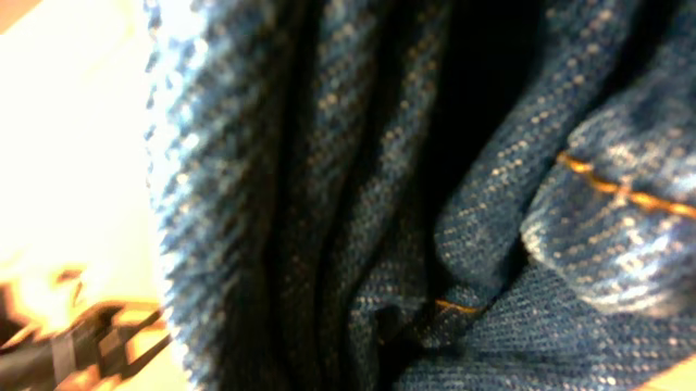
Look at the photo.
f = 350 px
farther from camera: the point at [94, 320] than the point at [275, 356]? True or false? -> true
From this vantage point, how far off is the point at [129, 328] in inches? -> 17 inches
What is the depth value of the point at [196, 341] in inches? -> 2 inches
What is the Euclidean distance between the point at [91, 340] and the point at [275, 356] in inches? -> 18 inches
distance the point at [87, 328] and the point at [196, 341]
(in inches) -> 18 inches
